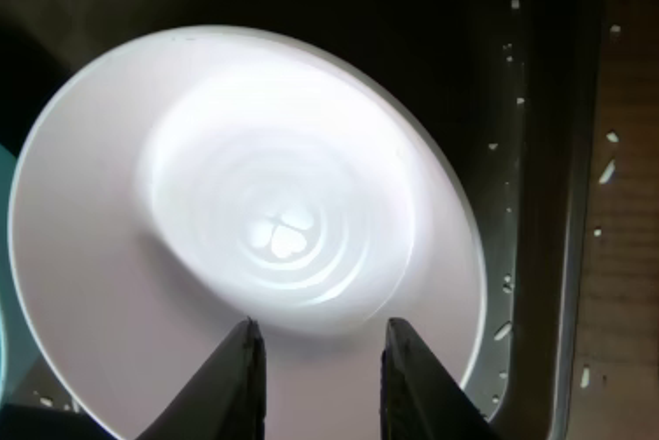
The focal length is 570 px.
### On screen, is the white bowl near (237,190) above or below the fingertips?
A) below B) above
B) above

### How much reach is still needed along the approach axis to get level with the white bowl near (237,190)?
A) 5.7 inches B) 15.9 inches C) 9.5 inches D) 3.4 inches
D) 3.4 inches

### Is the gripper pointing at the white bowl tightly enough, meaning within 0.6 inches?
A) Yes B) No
B) No

